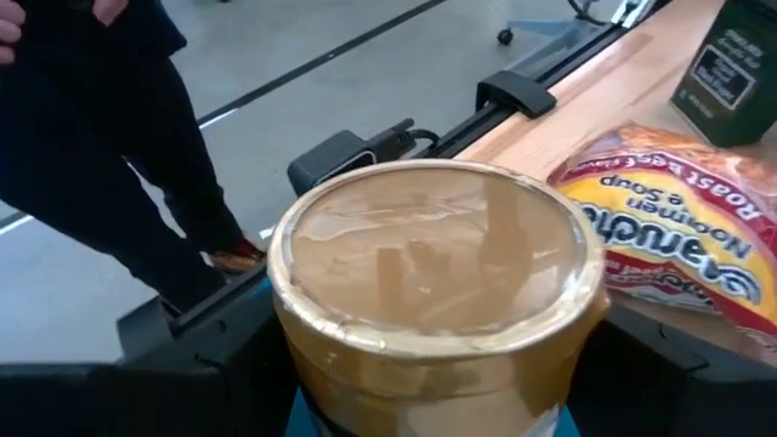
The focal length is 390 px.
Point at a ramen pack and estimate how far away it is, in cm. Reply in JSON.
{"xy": [675, 198], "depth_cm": 17.8}
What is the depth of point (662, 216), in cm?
17.3
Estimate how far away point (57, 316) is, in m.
1.220
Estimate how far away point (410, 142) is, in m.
0.259
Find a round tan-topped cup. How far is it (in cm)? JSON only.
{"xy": [435, 267], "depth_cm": 7.6}
